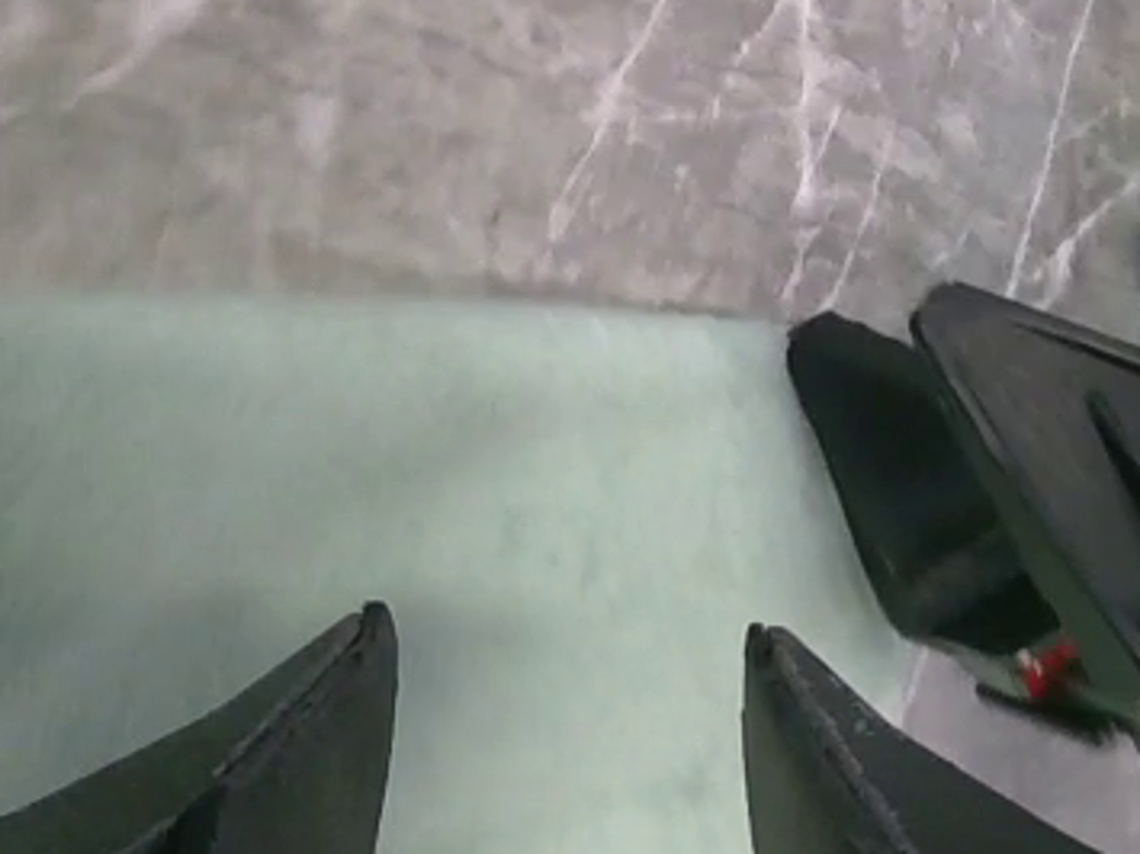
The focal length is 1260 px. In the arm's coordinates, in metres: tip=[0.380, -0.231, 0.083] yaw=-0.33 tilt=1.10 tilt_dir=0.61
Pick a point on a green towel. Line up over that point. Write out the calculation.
Green towel: pixel (59, 521)
Going straight down, the gripper lands at: (238, 585)
Gap right in the image ≈ -0.027 m
Gap up in the image ≈ 0.012 m
Image right, in the arm's axes = (cos(yaw), sin(yaw)) = (cos(-0.33), sin(-0.33)) = (0.946, -0.324)
Image up, in the arm's axes = (-sin(yaw), cos(yaw)) = (0.324, 0.946)
Move = gap right · image right + gap up · image up = -0.027 · (0.946, -0.324) + 0.012 · (0.324, 0.946) = (-0.022, 0.020) m
New position = tip + move = (0.380, -0.231) + (-0.022, 0.020) = (0.358, -0.211) m
Distance to move = √((-0.022)² + 0.020²) = 0.030 m
Lined up before the move (within 0.02 m)? 0.030 ≥ 0.02, so no
